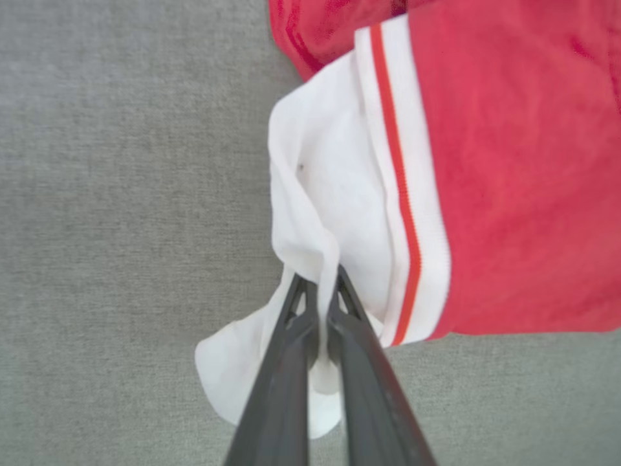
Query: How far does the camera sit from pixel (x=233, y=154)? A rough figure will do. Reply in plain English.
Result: That's 13 cm.
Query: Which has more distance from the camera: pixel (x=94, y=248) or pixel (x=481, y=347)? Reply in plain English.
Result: pixel (x=481, y=347)
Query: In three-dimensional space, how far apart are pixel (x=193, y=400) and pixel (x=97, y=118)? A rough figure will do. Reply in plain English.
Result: ~13 cm
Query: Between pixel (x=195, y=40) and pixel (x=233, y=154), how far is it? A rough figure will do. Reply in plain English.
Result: 5 cm
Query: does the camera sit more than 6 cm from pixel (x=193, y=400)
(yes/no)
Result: yes
